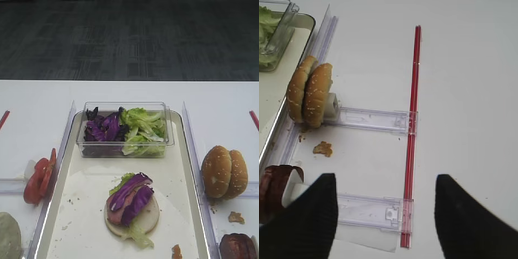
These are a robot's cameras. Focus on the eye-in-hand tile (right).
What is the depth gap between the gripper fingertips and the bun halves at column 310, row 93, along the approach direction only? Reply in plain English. About 21.2cm, forward only.
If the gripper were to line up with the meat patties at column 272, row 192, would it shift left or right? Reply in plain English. Pretty sure it's left.
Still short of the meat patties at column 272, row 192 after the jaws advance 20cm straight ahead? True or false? False.
